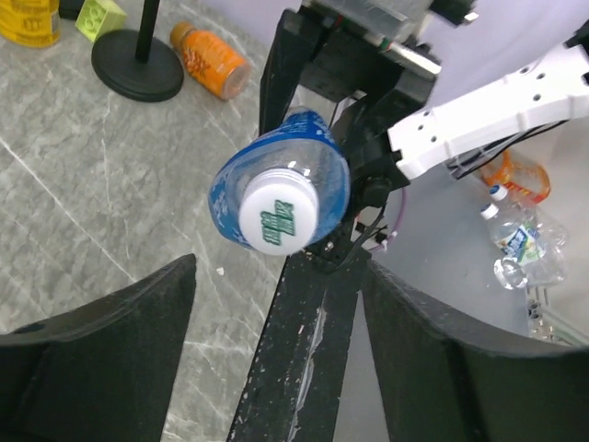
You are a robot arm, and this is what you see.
### What's the as-the-crow-flies distance from pixel (99, 291) to the green-marked white cap @ (278, 215)? In mm, please. No need to be exact.
Taking depth into account, pixel (99, 291) and the green-marked white cap @ (278, 215) are 300 mm apart.

### Please verify whether the lens is less than 80 mm from the green-marked white cap @ (278, 215).
no

### Okay, how far behind pixel (250, 368) does pixel (508, 284) sit? In mm, please. No need to be exact.
With pixel (250, 368) set to zero depth, pixel (508, 284) sits at 288 mm.

### How far away does pixel (99, 291) sit from the point where this was shot? In mm, please. No need to be exact.
The camera depth at pixel (99, 291) is 355 mm.

### how far away is pixel (118, 137) from the camera in this shot
In mm, please. No need to be exact.
Pixel (118, 137) lies at roughly 431 mm from the camera.

### What's the distance to pixel (245, 428) from the camera position? In mm, please. No need to be exact.
The distance between the lens and pixel (245, 428) is 366 mm.

### Can you tell me which is farther away, pixel (153, 105) or pixel (233, 226)?
Of pixel (153, 105) and pixel (233, 226), the one sitting further away is pixel (153, 105).

